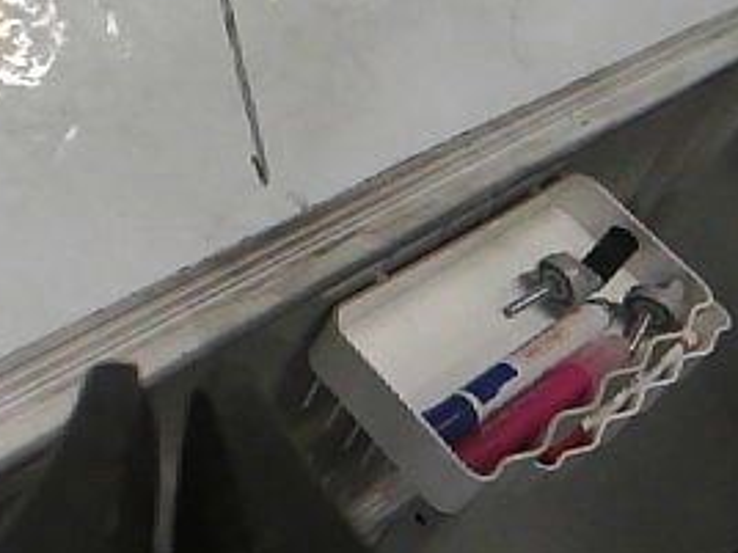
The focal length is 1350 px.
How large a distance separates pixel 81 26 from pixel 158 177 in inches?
1.62

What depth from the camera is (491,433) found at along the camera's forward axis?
1.801ft

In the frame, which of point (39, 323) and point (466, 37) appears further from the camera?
point (466, 37)

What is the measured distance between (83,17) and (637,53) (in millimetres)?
236

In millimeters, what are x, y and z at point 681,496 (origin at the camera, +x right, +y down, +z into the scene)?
(331, 230, 1593)

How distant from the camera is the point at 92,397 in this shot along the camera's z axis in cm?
10.4

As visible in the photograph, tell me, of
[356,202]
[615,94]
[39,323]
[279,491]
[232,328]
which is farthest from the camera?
[615,94]

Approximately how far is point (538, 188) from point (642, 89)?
0.682 feet

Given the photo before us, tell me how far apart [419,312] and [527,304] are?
56 mm

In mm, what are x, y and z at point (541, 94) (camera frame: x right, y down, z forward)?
(53, -56, 425)

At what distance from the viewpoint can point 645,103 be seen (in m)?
0.463

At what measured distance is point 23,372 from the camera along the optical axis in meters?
0.286

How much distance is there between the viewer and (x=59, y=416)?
0.945ft

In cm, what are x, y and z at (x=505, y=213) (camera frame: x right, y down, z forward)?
(6.3, -3.0, 65.1)

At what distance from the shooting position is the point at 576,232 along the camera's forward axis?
0.671m

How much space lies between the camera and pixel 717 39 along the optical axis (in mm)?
512

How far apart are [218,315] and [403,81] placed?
97 millimetres

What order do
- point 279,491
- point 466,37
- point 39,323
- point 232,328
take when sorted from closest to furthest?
point 279,491 < point 39,323 < point 232,328 < point 466,37

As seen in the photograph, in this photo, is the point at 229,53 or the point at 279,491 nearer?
the point at 279,491

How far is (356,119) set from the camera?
363 millimetres

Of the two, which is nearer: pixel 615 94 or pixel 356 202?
pixel 356 202

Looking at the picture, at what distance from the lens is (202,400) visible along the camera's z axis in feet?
0.349

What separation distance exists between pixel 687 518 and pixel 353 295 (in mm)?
1094
